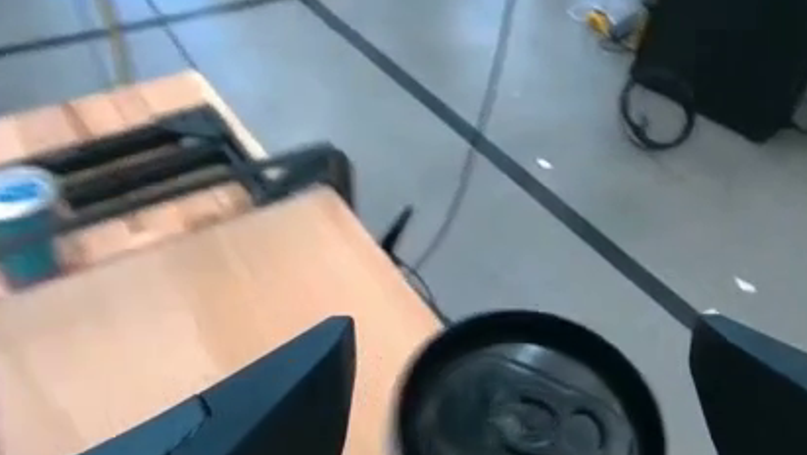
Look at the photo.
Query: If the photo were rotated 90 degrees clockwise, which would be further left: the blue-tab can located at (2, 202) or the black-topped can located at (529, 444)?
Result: The black-topped can.
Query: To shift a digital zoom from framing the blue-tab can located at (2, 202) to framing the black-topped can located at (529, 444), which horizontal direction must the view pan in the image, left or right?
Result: Right.
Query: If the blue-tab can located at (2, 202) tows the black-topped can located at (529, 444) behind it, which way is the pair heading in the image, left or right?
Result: Left.
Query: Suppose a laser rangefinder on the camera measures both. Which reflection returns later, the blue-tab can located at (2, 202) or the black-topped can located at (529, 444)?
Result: The blue-tab can.
